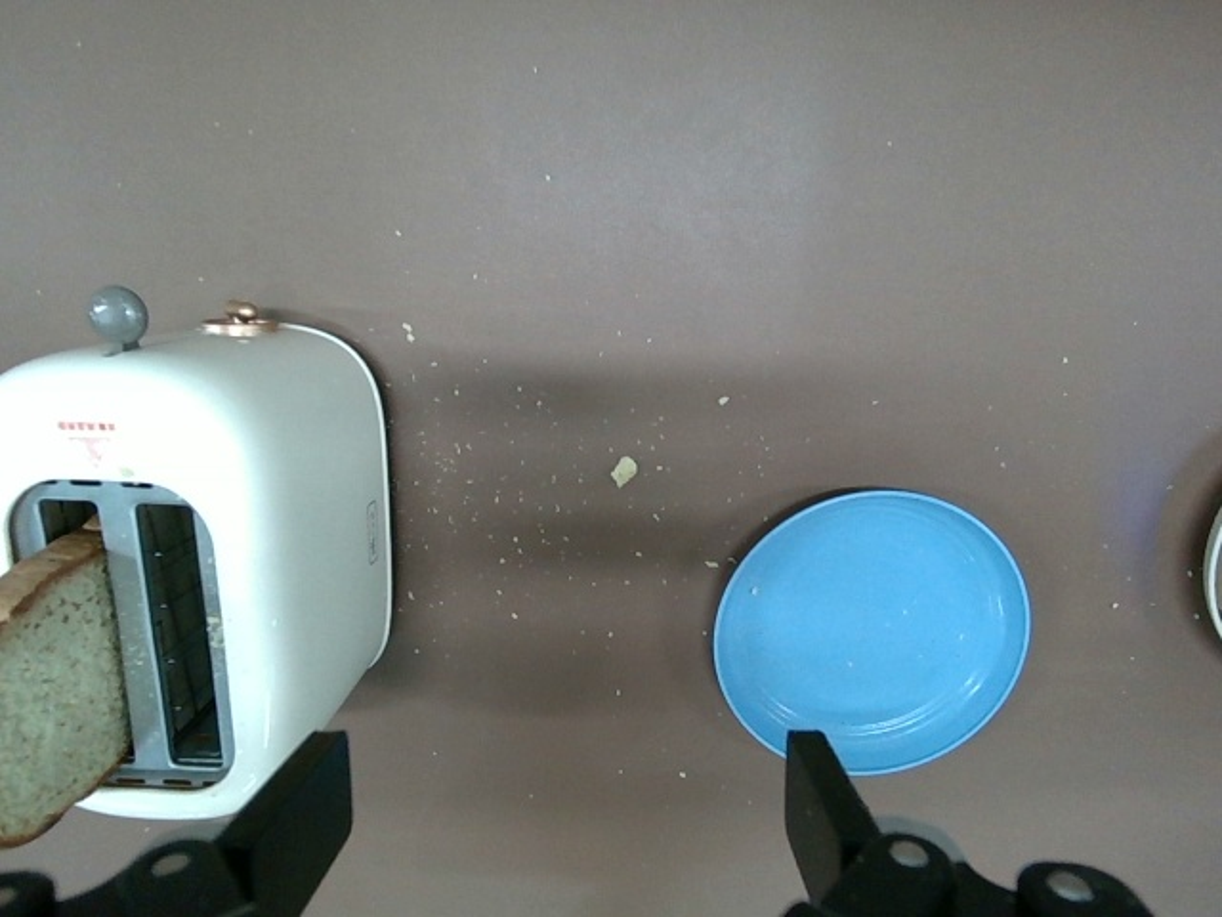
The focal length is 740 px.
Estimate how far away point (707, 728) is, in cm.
51.1
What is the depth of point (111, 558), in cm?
31.8
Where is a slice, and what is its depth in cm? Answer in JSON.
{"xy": [65, 734], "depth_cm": 30.5}
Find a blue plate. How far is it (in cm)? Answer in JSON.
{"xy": [871, 629], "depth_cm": 48.2}
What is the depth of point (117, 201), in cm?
42.9
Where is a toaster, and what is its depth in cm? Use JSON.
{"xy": [222, 447], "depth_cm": 30.3}
